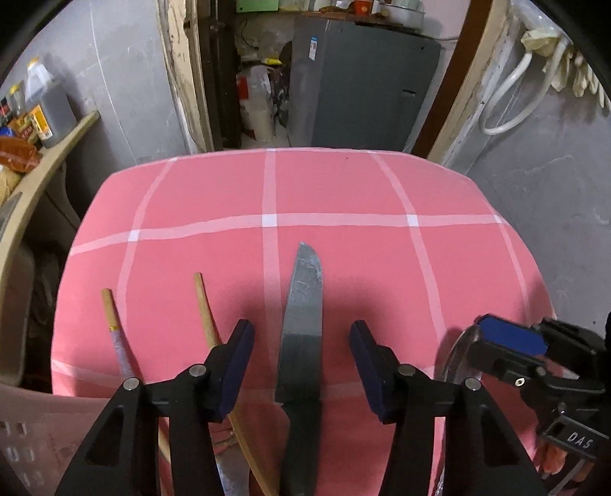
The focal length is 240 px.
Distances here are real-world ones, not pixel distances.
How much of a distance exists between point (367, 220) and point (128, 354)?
7.32 inches

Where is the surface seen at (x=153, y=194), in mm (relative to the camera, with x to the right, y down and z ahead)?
(-125, -60, 164)

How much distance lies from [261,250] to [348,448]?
130mm

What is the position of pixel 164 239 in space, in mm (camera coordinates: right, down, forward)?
(-95, -19, 144)

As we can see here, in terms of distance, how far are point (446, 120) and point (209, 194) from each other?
716mm

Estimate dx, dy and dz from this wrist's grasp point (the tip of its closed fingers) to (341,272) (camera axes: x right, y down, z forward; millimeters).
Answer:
(25, -31, 10)

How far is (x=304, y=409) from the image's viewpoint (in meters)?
0.109

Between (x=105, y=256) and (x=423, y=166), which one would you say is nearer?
(x=105, y=256)

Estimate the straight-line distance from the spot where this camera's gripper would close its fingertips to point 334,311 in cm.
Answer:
2.1

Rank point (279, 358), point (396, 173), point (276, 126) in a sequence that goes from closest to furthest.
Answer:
point (279, 358) → point (396, 173) → point (276, 126)

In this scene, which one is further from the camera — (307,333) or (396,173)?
(396,173)

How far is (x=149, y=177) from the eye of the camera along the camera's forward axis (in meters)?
0.179

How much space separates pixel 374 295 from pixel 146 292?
0.476 ft

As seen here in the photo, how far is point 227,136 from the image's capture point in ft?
4.013

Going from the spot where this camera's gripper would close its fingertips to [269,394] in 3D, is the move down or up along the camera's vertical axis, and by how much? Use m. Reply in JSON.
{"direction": "down", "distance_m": 0.035}

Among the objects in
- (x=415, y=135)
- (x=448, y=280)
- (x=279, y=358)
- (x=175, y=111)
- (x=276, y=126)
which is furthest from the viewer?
(x=276, y=126)

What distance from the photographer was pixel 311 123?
0.845 meters

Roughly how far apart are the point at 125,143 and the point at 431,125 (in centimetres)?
88.9

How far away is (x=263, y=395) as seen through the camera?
0.371 ft

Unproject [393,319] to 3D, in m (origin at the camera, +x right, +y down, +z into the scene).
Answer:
(0.055, 0.032, 0.130)

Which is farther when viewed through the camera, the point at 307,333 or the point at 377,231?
the point at 377,231

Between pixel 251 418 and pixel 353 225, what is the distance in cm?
13.6

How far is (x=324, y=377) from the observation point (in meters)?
0.117

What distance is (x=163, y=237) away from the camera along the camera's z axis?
145mm

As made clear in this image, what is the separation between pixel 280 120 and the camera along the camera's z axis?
1.324 m

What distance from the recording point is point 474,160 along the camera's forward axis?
1.835 feet

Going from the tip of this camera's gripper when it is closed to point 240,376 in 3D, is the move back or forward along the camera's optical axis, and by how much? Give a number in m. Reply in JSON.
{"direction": "back", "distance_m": 0.038}
